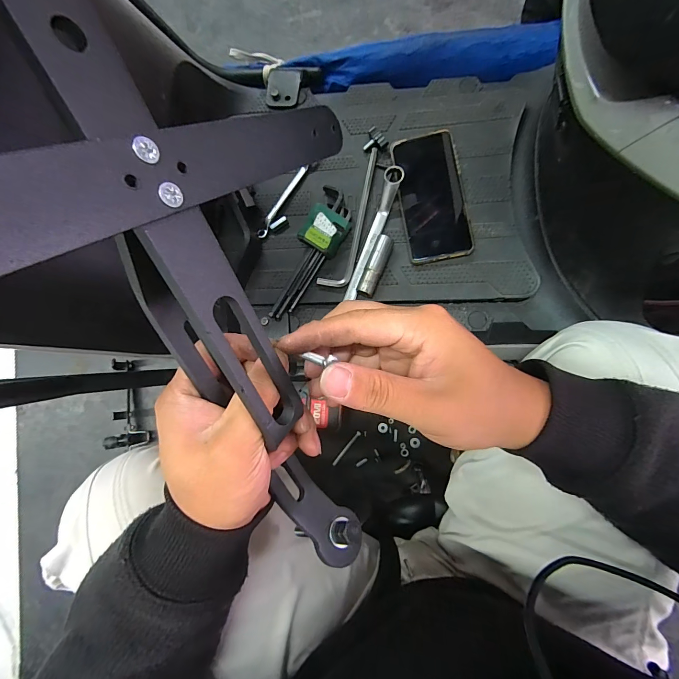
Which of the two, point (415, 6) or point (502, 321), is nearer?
point (502, 321)

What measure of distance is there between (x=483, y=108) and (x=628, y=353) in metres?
0.36

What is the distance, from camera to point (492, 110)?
0.44 m

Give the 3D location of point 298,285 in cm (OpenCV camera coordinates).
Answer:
(-5.5, -7.2, 45.1)

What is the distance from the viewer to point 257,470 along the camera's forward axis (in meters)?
0.20

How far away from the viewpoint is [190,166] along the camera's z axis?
0.490ft

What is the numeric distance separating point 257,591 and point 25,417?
2.789ft

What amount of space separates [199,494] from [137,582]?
7.3cm

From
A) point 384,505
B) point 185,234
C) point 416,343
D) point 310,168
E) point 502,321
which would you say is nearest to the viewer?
point 185,234

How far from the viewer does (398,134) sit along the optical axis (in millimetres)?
456

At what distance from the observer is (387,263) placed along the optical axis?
17.34 inches

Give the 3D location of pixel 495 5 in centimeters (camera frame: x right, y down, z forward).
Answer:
(39.8, -85.2, 86.6)

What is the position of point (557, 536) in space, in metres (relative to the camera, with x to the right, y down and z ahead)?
(0.197, 0.178, 0.306)

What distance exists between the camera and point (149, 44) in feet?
1.26

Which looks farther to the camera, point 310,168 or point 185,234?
point 310,168

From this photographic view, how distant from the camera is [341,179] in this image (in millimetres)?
467

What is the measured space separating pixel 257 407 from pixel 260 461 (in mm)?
36

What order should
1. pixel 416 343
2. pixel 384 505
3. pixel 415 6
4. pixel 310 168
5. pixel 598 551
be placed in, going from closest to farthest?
pixel 416 343 → pixel 598 551 → pixel 310 168 → pixel 384 505 → pixel 415 6

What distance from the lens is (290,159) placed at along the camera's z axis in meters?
0.20

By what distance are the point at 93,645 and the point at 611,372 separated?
16.17 inches

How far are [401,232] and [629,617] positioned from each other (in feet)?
1.46

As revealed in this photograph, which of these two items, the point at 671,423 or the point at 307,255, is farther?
the point at 307,255

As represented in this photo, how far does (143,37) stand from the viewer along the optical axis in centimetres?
37.8
